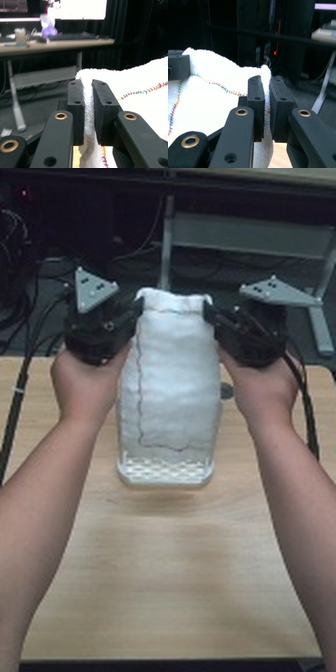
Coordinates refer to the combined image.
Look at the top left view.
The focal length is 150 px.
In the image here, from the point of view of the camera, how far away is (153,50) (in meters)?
1.415

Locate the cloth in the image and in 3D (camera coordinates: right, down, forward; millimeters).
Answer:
(147, 105), at (44, 15, 110)

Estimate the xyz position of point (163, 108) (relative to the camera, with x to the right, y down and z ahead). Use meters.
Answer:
(0.055, 0.017, 0.111)

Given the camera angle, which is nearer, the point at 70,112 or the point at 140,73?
the point at 70,112

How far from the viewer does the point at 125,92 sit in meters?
0.113

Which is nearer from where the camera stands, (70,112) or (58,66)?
(70,112)

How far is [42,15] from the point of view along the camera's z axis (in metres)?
1.271

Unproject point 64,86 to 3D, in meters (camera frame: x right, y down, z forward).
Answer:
(-0.281, 0.034, 2.092)

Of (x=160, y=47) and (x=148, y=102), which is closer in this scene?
(x=148, y=102)

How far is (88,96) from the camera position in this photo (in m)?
0.096

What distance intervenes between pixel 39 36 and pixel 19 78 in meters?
0.482

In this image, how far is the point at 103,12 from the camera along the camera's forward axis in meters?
1.496

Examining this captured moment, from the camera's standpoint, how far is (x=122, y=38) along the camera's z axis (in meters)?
1.341

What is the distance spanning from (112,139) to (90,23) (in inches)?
85.84

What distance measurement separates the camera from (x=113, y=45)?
1209 millimetres

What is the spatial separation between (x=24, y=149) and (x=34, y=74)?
5.178 ft

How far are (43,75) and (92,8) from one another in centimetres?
82.5

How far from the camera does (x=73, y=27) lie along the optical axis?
181.5cm
